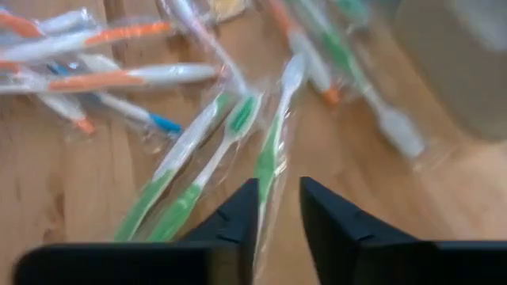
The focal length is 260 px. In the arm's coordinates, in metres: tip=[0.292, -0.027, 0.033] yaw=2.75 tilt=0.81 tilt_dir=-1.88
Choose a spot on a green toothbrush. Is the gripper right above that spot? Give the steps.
Green toothbrush: pixel (242, 117)
Spot straight below the gripper: (283, 206)
Offset right in the picture ≈ -0.021 m
Offset up in the picture ≈ 0.044 m
Picture right, in the arm's axes = (cos(yaw), sin(yaw)) = (cos(2.75), sin(2.75)) = (-0.924, 0.382)
Picture up, in the arm's axes = (-sin(yaw), cos(yaw)) = (-0.382, -0.924)
Move = offset right × picture right + offset up × picture up = -0.021 × (-0.924, 0.382) + 0.044 × (-0.382, -0.924) = (0.003, -0.049) m
Target = tip + move = (0.292, -0.027) + (0.003, -0.049) = (0.295, -0.076) m
Distance to move = √(0.003² + (-0.049)²) = 0.049 m
Lined up (within 0.02 m)? 0.049 ≥ 0.02, so no
